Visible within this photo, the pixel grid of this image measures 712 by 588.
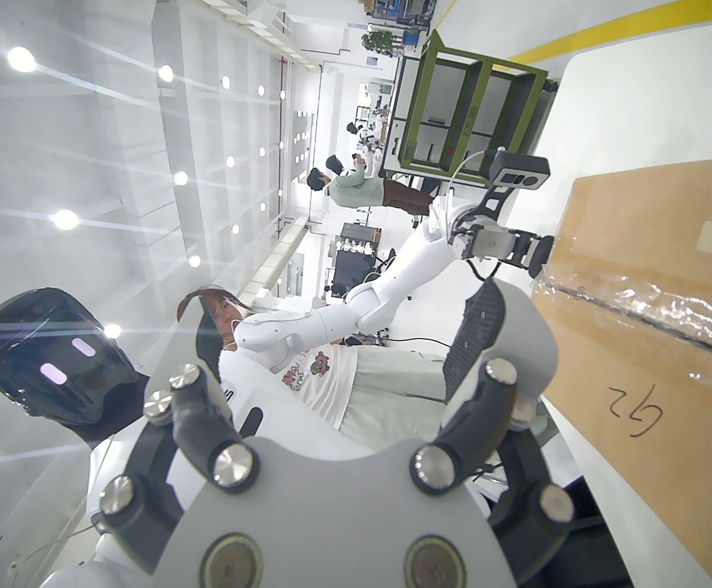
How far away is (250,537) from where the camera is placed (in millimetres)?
46

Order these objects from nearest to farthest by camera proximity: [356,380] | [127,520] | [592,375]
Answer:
1. [127,520]
2. [592,375]
3. [356,380]

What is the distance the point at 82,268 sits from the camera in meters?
3.007

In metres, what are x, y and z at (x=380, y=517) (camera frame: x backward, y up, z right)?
(-0.048, -0.045, 0.007)

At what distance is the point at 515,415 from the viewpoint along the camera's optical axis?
0.071m

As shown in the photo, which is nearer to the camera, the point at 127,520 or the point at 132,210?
the point at 127,520

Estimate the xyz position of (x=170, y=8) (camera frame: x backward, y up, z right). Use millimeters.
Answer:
(-3024, 3496, -2229)

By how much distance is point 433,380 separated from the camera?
2.974 ft

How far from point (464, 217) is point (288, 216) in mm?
6314

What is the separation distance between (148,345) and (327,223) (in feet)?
13.194

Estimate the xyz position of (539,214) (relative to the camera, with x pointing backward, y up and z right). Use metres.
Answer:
(-0.555, 0.150, 0.422)

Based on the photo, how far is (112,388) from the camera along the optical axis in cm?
40.0

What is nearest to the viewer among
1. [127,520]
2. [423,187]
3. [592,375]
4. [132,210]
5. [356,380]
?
[127,520]

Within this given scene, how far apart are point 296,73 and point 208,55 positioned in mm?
2167

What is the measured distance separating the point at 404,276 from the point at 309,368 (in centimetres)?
52.0

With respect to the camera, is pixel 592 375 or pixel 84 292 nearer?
pixel 592 375

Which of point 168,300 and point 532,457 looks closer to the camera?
point 532,457

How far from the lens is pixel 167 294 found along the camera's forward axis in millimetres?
4244

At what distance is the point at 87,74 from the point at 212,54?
2073 mm

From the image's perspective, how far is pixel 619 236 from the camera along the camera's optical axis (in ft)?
0.698

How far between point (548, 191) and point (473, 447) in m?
0.660

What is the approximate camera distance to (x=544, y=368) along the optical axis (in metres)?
0.074

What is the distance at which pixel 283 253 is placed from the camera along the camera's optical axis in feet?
19.440
